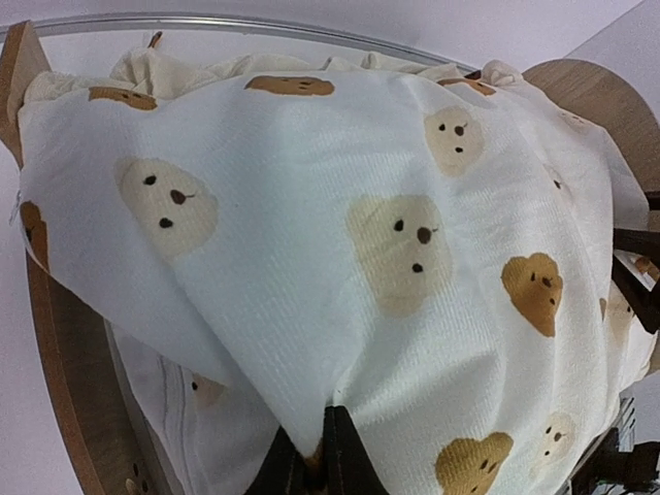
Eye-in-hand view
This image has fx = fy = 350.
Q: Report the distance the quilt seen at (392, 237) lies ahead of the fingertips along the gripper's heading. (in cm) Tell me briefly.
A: Around 5.0 centimetres to go.
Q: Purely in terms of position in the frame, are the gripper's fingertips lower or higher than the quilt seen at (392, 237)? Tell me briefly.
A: In the frame, the gripper's fingertips appear lower than the quilt seen at (392, 237).
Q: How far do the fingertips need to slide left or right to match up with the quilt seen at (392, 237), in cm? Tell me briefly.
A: Probably 2.6 centimetres right.
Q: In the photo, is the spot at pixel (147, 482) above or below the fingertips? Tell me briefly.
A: The spot at pixel (147, 482) appears below the fingertips in the photo.
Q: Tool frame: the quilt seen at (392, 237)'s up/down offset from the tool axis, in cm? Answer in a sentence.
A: Moving 3.6 centimetres up aligns it.
